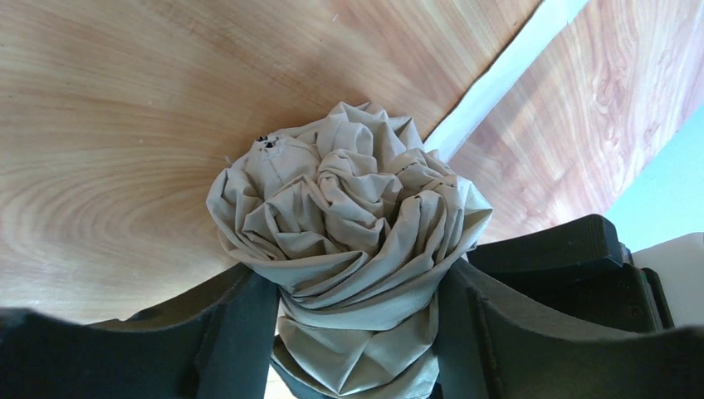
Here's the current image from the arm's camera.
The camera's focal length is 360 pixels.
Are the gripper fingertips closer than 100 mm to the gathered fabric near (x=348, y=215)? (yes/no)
Yes
